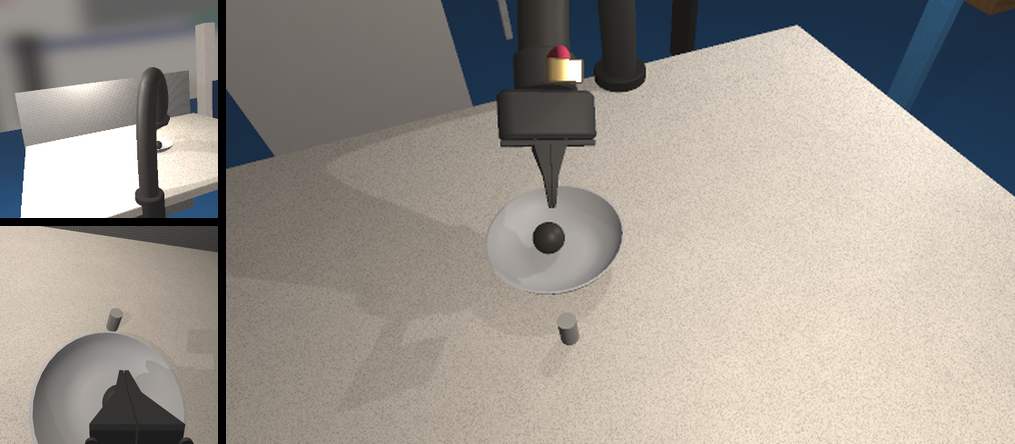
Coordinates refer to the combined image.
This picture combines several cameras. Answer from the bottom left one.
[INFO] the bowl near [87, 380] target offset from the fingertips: left 0.042 m, down 0.046 m, forward 0.064 m
